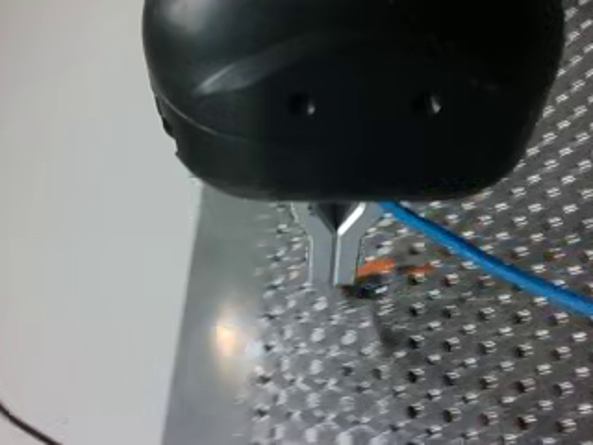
<question>Report the point-to-point distance between the point at [380, 280] and the point at [534, 338]. (in mm)</question>
<answer>96</answer>
<question>Is the distance from the camera to the point at [136, 227] greater than the distance to the point at [377, 332]?</question>
<answer>Yes</answer>
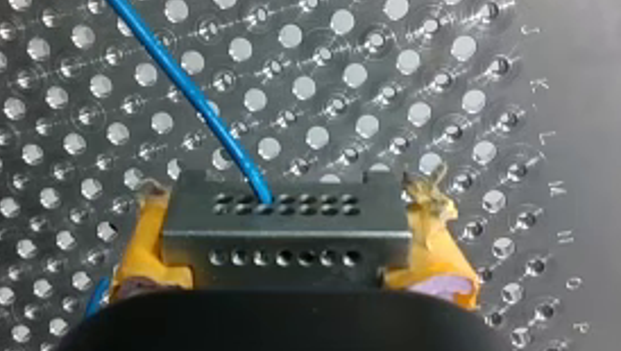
<question>Report the point-to-point distance between the point at [14, 195] and the point at [28, 213]. (in mm)</question>
<answer>10</answer>
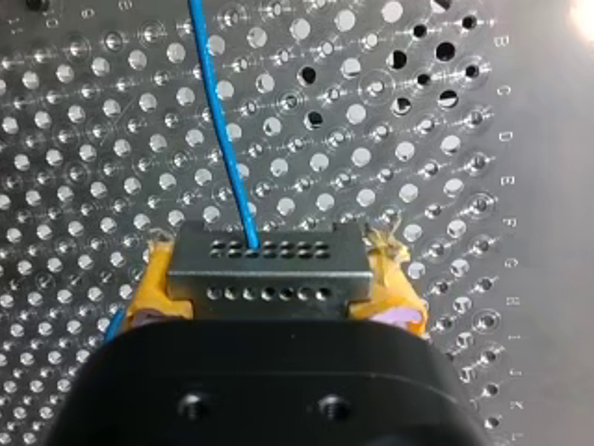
<question>Report the point-to-point distance between the grey connector located at [268, 270] and the point at [28, 393]. (in mm)</question>
<answer>325</answer>
